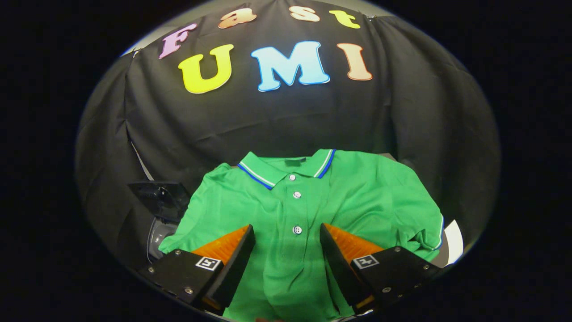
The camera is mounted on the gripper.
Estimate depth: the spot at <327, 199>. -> 18.3 centimeters.
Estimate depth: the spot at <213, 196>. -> 21.0 centimeters.
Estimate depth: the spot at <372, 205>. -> 15.7 centimeters.
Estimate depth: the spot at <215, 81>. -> 55.5 centimeters.
